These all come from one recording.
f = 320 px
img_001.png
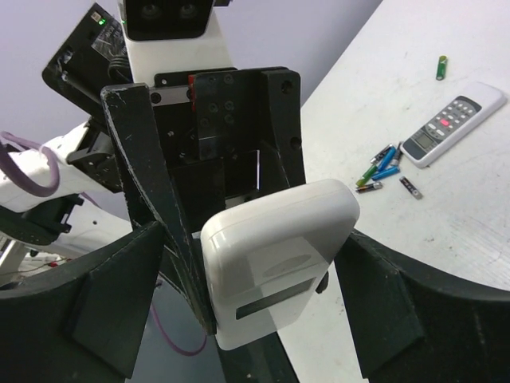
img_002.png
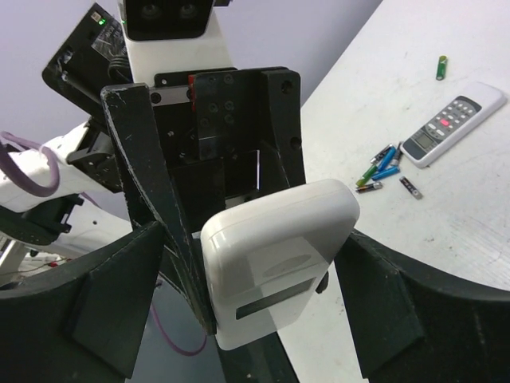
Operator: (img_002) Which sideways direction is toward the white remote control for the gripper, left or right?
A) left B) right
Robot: B) right
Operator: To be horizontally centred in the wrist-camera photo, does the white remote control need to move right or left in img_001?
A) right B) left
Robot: B) left
